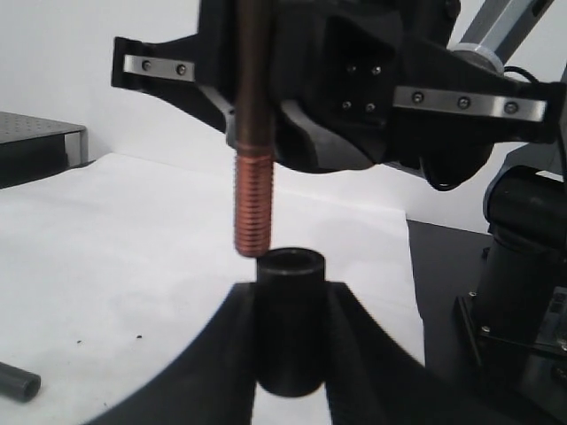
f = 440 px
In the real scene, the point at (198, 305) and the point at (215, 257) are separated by 0.11 m, point to point.
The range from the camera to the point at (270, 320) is 0.10 m.
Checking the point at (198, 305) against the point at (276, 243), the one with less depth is the point at (198, 305).
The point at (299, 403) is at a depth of 0.32 m.
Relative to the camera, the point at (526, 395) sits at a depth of 0.35 m.
